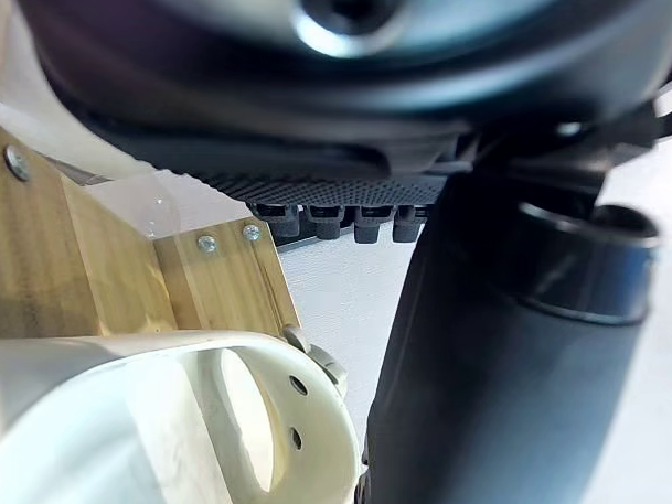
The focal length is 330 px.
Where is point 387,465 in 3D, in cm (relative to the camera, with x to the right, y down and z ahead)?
(1.1, 4.4, 6.5)

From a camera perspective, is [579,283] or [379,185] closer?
[579,283]

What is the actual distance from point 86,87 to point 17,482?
72 millimetres

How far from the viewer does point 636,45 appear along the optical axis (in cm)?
4.1

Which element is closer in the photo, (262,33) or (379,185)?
(262,33)

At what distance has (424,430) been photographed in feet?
0.186

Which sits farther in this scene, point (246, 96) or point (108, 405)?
point (108, 405)

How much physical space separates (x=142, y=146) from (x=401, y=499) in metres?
0.086

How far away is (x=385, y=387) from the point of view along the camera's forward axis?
0.067 metres

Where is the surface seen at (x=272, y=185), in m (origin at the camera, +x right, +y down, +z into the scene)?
(-0.015, -0.015, 0.076)

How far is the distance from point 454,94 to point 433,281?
0.096 ft

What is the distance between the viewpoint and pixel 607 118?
49 mm

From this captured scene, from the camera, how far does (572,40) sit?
0.138 ft

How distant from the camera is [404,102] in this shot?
1.98 inches

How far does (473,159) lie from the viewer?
0.180 feet

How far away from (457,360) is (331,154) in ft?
0.140

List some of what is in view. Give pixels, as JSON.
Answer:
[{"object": "slipper", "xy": [153, 433]}]

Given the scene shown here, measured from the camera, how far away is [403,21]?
0.145 feet
